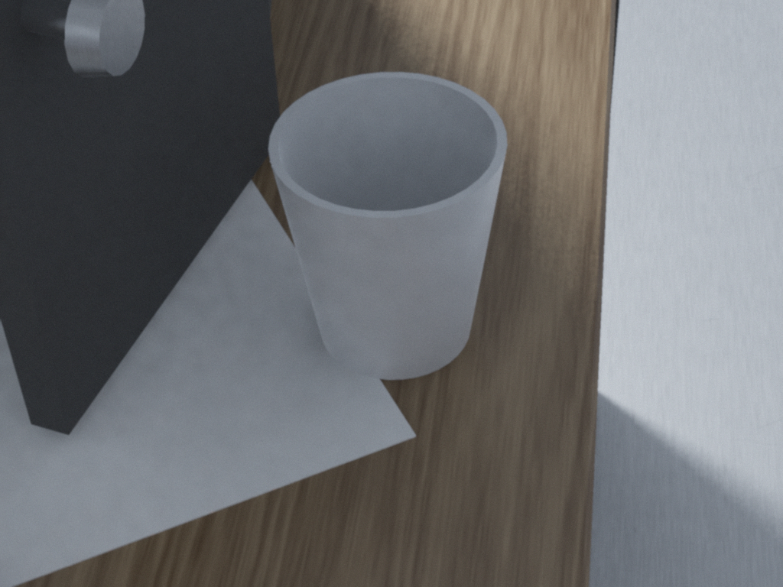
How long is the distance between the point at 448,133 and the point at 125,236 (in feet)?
0.360

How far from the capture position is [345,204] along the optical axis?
1.681 feet

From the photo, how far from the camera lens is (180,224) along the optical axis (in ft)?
1.730

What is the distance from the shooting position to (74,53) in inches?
15.50

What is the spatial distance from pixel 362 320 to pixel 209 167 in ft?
0.319

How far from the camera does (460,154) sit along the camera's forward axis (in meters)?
0.495

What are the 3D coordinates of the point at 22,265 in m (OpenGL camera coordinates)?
(-0.106, 0.008, -0.435)

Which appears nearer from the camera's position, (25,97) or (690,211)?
(25,97)

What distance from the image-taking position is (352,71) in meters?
0.633

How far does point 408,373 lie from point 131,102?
0.125 metres

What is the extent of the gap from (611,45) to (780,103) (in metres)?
1.174

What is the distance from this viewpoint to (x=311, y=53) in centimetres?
64.4

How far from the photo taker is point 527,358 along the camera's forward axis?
50.8 centimetres

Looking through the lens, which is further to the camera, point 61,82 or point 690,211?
point 690,211

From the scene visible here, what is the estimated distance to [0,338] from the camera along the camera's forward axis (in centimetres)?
52.2

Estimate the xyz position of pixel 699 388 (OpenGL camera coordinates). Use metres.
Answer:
(0.290, -0.090, -1.432)

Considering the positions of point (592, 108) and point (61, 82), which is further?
point (592, 108)

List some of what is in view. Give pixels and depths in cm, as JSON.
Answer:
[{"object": "cup", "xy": [397, 261], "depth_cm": 45.5}]
